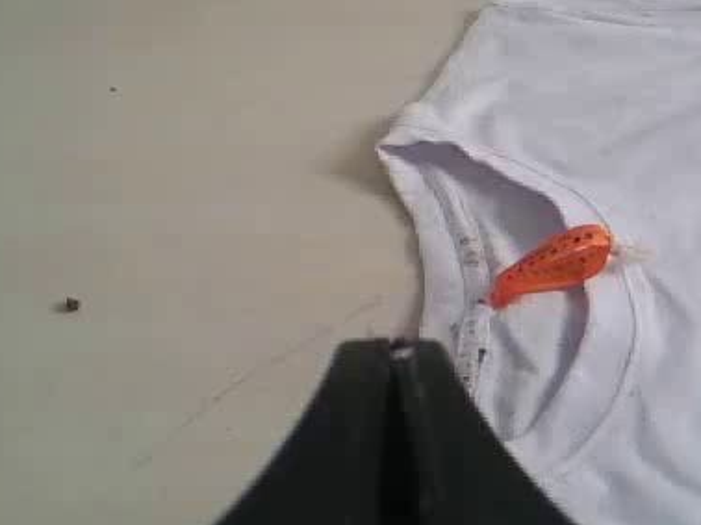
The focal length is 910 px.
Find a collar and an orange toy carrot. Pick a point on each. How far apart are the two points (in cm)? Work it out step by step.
Collar: pixel (455, 242), depth ≈ 38.5 cm
Orange toy carrot: pixel (553, 262), depth ≈ 34.4 cm
Gap across the image ≈ 3.4 cm
Depth gap = 38.5 − 34.4 = 4.1 cm
Total distance = √(gap across the image² + depth gap²) = √(3.4² + 4.1²) = 5.3 cm
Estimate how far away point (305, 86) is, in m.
0.500
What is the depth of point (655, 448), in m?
0.297
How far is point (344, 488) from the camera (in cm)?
8.1
